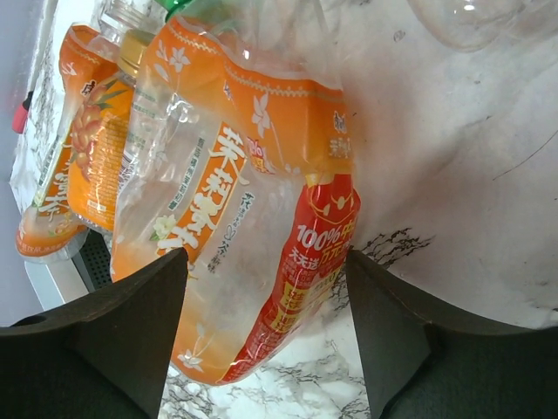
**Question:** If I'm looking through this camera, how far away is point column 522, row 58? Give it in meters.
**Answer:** 0.109 meters

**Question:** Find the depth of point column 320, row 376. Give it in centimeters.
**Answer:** 19.0 centimeters

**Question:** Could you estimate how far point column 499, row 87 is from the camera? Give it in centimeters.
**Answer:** 11.4 centimeters

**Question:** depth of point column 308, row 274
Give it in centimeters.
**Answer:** 11.6 centimeters

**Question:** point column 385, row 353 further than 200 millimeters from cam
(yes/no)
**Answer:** No

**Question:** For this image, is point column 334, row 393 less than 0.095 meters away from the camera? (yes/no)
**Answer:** No

